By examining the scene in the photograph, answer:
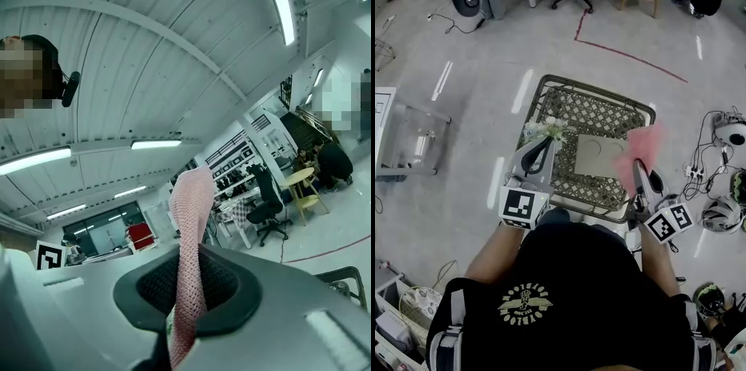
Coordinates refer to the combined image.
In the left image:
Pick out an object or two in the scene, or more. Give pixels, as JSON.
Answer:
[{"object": "cloth", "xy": [192, 208]}]

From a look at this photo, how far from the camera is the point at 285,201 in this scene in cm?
236.4

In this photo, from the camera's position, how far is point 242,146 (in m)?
2.69

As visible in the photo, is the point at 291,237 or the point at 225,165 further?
the point at 225,165

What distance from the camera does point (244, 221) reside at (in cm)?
189.5

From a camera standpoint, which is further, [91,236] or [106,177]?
[91,236]

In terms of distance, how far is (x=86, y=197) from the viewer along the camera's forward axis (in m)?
3.10

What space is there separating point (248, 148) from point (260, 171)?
3.716 ft

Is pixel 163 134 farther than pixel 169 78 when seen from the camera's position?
Yes

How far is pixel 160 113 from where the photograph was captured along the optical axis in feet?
6.79

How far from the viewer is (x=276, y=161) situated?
2717mm

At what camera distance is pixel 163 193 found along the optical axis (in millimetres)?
5088

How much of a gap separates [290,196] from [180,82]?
330.2 cm

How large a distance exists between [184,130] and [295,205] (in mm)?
3140

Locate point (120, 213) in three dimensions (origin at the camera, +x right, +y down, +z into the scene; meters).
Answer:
(-2.764, 1.171, 4.761)

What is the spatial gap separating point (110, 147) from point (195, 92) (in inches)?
72.76

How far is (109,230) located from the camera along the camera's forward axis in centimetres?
433.7

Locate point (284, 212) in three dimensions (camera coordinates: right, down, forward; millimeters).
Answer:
(2053, 568, 2029)
